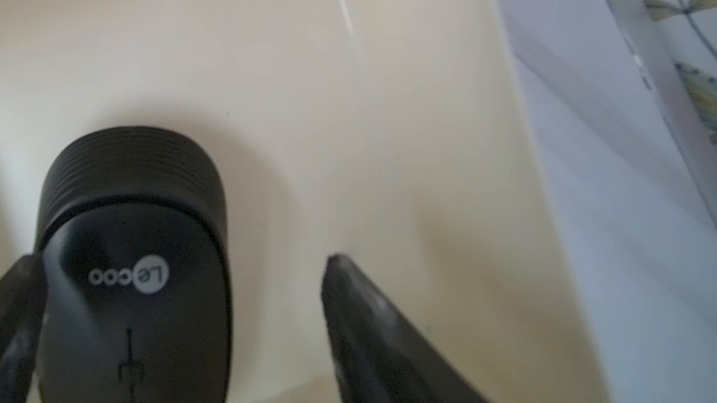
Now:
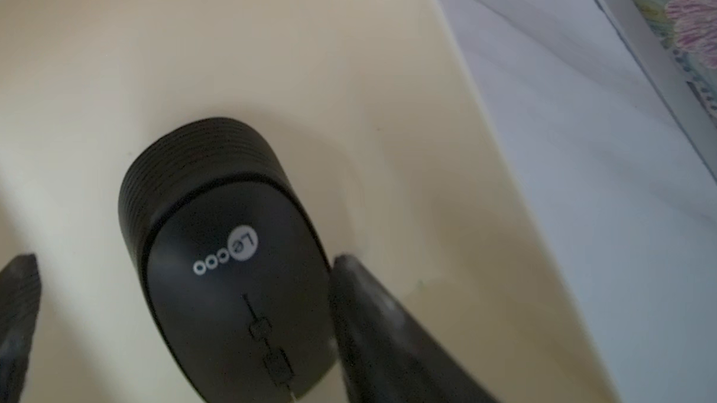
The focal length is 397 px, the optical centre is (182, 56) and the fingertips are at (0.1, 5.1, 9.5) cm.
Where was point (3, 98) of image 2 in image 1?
[2, 50]
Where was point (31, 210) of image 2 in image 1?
[13, 175]
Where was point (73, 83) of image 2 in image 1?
[78, 49]
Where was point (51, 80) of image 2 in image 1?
[55, 41]
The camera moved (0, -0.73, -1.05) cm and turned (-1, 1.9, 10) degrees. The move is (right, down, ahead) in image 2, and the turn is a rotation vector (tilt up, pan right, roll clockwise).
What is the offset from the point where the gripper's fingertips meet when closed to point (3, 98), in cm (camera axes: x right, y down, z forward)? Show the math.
Match in image 1: (2, 50)
Lens distortion: small, but non-square pixels can throw off triangulation
Depth by eye ≈ 14.2 cm
Right of the camera = (x - centre x) × depth / focal length = (3 - 182) × 14.2 / 397 = -6.4 cm
Down from the camera = (y - centre y) × depth / focal length = (98 - 56) × 14.2 / 397 = 1.5 cm
From the fingertips = (right, down, depth) - fingertips = (-6.4, 1.5, 14.2) - (0.1, 5.1, 9.5) = (-6.5, -3.6, 4.7) cm
Would closing now pinch that exact spot? no
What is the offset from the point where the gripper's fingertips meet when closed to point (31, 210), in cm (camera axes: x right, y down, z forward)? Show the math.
Match in image 1: (13, 175)
Lens distortion: small, but non-square pixels can throw off triangulation
Depth by eye ≈ 14.2 cm
Right of the camera ≈ -5.4 cm
Down from the camera ≈ 5.2 cm
From the fingertips = (right, down, depth) - fingertips = (-5.4, 5.2, 14.2) - (0.1, 5.1, 9.5) = (-5.5, 0.1, 4.7) cm
Would closing now pinch that exact spot? no
